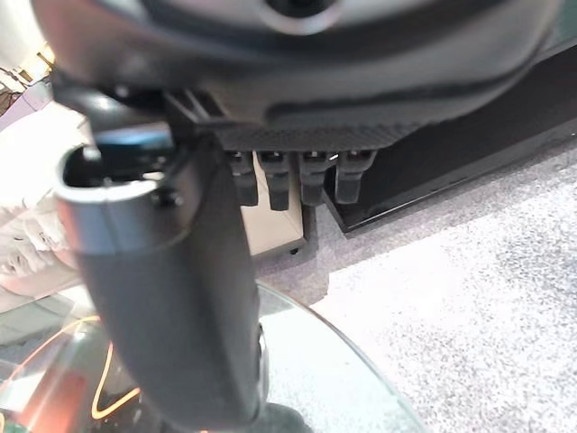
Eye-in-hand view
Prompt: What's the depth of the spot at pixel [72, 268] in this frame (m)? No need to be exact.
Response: 0.52 m.

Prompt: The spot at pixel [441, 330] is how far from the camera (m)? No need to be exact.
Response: I'd say 0.40 m.

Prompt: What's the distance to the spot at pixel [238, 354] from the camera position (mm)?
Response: Roughly 78 mm.

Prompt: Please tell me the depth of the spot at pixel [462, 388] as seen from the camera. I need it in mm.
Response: Depth: 347 mm.

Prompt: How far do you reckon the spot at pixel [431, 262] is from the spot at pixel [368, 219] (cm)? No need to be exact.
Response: Estimated: 15 cm.

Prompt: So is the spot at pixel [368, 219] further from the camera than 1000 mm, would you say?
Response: No.

